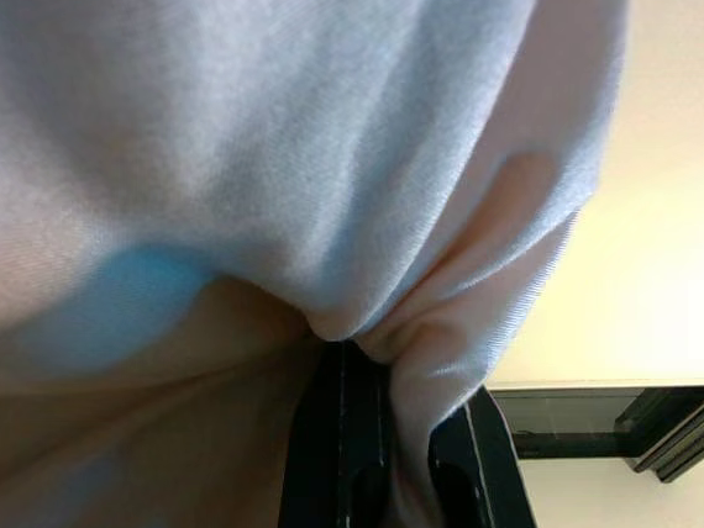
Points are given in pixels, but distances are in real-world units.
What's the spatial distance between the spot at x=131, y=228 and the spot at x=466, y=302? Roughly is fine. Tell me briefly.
roughly 2 inches
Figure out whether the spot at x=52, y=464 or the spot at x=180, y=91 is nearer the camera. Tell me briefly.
the spot at x=180, y=91
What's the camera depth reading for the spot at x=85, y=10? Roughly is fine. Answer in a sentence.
That's 2 inches.
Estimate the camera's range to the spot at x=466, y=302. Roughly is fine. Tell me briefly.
Estimated at 3 inches.
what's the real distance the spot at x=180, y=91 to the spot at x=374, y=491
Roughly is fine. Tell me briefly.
Just about 2 inches.
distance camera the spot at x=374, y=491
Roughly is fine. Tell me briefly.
Around 3 inches.
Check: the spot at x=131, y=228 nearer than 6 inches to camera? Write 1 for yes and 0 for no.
1
